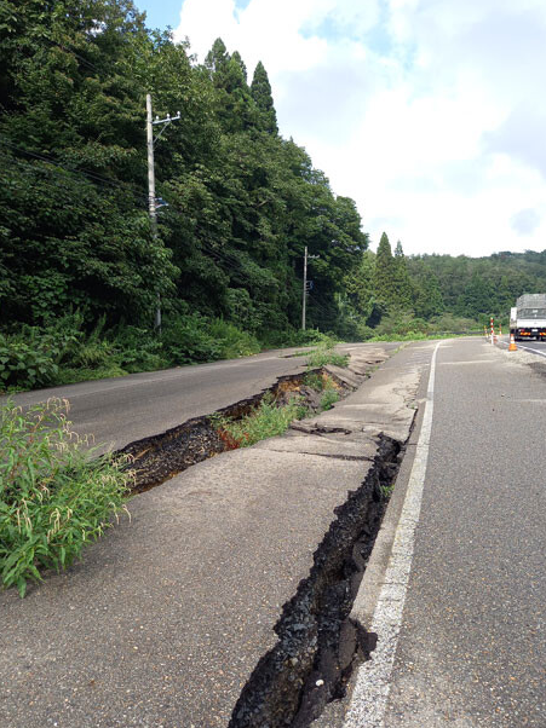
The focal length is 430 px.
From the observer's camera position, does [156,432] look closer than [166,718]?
No

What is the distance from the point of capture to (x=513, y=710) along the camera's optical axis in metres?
1.49

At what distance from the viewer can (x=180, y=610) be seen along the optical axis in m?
2.01

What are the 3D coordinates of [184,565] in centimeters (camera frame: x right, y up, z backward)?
(-48, -110, -238)

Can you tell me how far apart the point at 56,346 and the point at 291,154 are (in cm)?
3113

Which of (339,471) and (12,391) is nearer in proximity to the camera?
(339,471)

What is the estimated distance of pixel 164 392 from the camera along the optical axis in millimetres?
7652

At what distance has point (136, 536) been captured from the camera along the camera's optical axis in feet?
8.94

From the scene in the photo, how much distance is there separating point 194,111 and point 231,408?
54.9ft

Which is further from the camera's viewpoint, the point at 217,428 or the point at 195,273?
the point at 195,273

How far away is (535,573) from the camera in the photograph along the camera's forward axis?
2285 millimetres

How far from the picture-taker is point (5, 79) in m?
13.9

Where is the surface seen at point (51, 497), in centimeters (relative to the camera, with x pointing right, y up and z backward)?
(-128, -77, -253)

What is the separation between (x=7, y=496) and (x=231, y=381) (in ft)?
21.2

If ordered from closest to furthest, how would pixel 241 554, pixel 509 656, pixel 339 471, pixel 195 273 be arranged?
pixel 509 656, pixel 241 554, pixel 339 471, pixel 195 273

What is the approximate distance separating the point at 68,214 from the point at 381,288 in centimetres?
6539

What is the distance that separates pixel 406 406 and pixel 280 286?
2238 centimetres

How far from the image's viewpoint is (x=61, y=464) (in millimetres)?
3098

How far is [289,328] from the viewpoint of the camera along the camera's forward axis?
3087 cm

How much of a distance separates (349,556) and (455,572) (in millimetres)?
625

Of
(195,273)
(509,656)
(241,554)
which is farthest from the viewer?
(195,273)

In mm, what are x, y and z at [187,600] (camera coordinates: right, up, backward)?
(-408, -1124, -2076)

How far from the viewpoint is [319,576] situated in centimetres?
238
